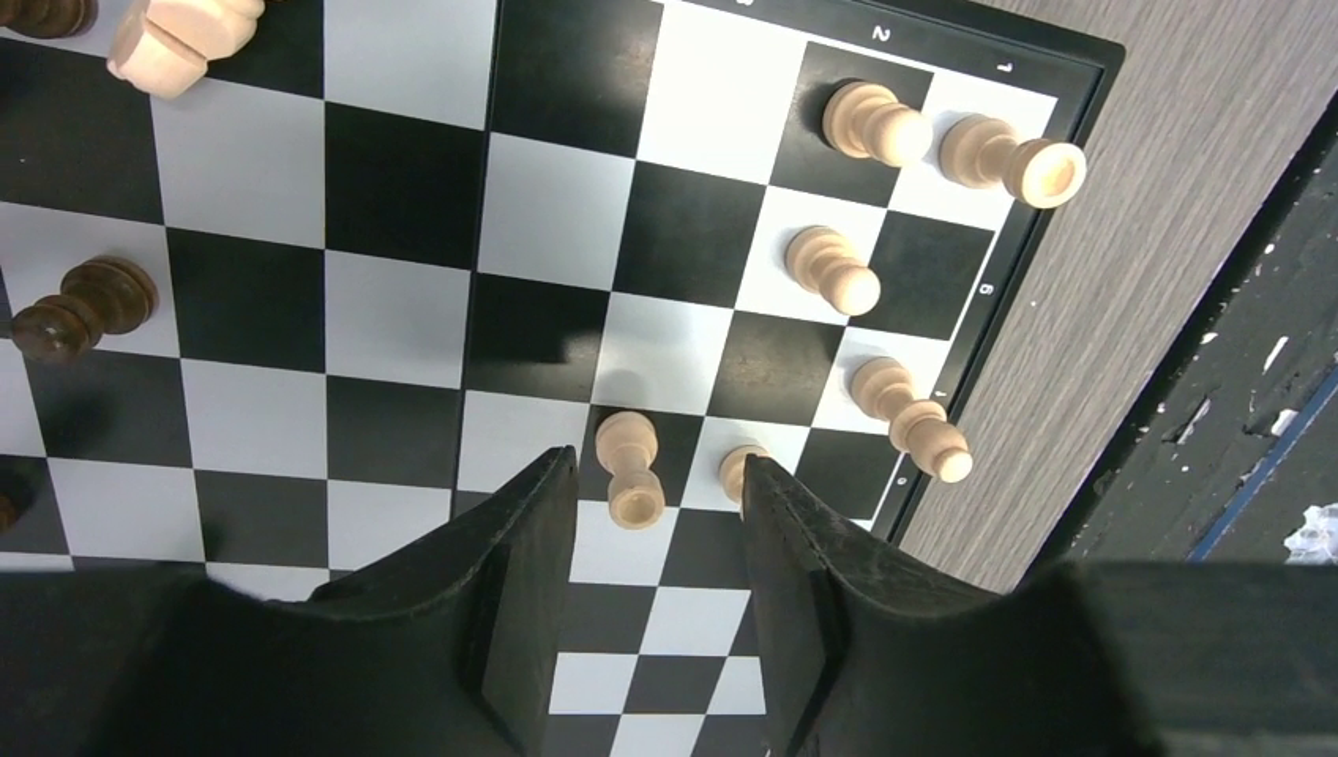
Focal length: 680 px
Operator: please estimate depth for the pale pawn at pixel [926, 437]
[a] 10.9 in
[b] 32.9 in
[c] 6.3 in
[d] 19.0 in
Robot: c
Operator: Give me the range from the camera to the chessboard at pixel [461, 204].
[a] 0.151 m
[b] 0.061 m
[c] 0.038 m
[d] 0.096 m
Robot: a
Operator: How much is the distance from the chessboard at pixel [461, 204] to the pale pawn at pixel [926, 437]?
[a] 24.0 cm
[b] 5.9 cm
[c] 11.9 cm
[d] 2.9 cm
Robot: c
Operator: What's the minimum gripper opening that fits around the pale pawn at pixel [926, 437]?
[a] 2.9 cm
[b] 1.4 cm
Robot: b
